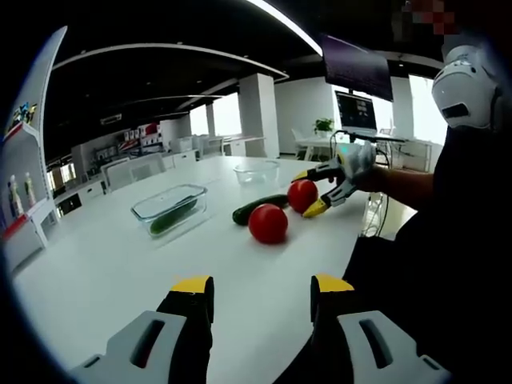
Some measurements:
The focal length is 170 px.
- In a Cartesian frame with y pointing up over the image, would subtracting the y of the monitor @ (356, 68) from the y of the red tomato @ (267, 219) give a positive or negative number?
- negative
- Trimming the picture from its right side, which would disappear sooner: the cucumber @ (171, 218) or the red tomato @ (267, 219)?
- the red tomato
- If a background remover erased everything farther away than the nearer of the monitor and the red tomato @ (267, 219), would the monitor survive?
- no
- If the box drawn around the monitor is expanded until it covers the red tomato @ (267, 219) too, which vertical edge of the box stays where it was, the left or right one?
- right
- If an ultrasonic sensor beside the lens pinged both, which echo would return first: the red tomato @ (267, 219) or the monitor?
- the red tomato
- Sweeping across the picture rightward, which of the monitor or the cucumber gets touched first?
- the cucumber
